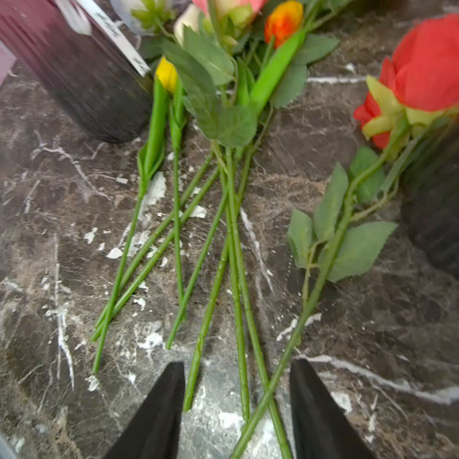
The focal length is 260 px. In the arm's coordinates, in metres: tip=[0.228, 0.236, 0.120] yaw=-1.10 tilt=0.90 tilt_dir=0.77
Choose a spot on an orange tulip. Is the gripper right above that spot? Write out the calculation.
Orange tulip: pixel (284, 23)
Going straight down, the gripper lands at: (281, 360)
Gap right in the picture ~ 0.025 m
Gap up in the picture ~ 0.283 m
Picture right, in the arm's axes = (cos(yaw), sin(yaw)) = (cos(-1.10), sin(-1.10)) = (0.454, -0.891)
Picture up, in the arm's axes = (-sin(yaw), cos(yaw)) = (0.891, 0.454)
Move = gap right * picture right + gap up * picture up = 0.025 * (0.454, -0.891) + 0.283 * (0.891, 0.454) = (0.264, 0.106) m
Target = tip + move = (0.228, 0.236) + (0.264, 0.106) = (0.492, 0.342) m
Length of the move = sqrt(0.264**2 + 0.106**2) = 0.284 m
Lined up (within 0.02 m)? 0.284 >= 0.02, so no
